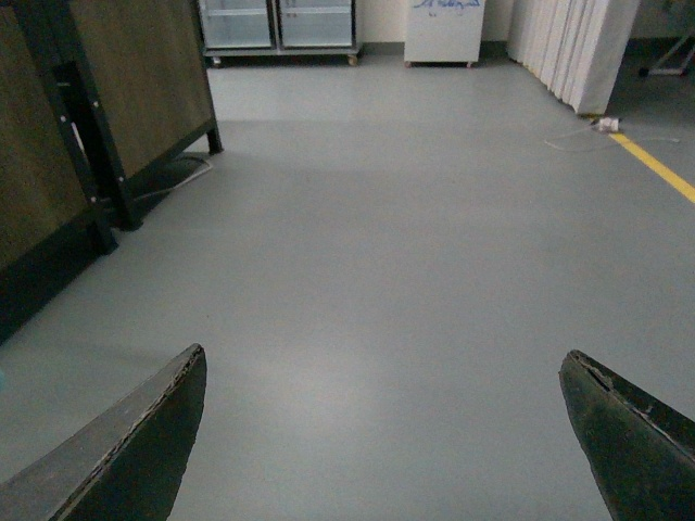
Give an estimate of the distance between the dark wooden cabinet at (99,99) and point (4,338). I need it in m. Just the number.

0.611

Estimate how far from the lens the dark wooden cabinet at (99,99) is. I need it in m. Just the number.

1.086

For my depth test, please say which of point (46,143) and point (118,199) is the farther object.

point (118,199)

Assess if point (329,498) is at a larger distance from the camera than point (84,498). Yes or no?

yes

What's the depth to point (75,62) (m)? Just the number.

1.015

